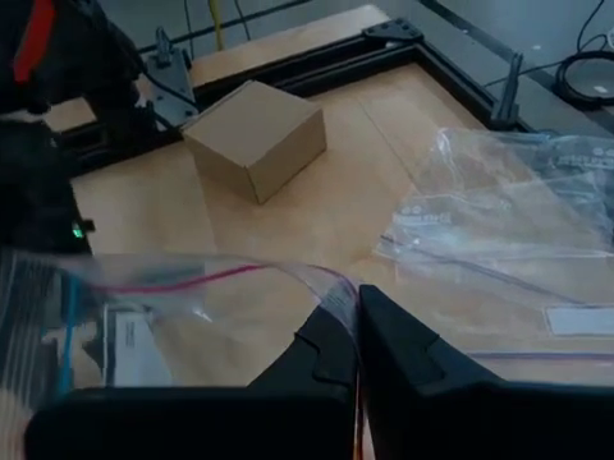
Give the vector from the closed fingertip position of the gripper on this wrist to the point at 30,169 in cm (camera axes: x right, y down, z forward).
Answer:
(-16.7, -5.3, 12.5)

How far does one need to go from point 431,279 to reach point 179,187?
279 millimetres

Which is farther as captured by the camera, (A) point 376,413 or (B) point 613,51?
(B) point 613,51

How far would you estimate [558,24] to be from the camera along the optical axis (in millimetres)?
1852

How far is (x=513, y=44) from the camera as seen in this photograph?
182.1 cm

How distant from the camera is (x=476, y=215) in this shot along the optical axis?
0.356 meters

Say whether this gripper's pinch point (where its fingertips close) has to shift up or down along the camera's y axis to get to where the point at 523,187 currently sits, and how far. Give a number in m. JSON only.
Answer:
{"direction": "up", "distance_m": 0.056}

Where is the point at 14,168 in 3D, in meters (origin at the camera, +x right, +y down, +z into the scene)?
(-0.157, -0.033, 0.223)

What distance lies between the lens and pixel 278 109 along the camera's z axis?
420 mm

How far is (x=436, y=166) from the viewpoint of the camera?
1.317 feet

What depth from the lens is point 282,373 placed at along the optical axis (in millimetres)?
62

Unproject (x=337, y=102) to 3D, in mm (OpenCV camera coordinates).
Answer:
(36, -153, 502)

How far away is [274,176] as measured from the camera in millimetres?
406

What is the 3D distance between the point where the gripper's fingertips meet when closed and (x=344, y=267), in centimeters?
24.3

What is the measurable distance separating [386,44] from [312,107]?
197 mm

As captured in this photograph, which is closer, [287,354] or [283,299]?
[287,354]

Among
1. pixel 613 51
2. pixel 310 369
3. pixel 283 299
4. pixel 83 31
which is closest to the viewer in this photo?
pixel 310 369

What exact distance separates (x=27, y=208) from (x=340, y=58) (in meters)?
0.429

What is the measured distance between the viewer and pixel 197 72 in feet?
1.954

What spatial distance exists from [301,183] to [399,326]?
0.353 metres

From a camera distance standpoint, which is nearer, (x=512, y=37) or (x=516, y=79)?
(x=516, y=79)

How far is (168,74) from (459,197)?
413 millimetres

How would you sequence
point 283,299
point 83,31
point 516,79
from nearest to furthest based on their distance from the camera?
1. point 283,299
2. point 83,31
3. point 516,79

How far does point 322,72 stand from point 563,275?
361 millimetres

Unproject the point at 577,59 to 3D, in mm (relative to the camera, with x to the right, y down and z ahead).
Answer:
(1080, -681, 1633)

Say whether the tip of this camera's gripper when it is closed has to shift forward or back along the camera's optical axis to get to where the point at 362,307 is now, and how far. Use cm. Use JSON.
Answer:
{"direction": "back", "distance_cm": 2.2}

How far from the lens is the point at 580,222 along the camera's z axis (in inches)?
12.89
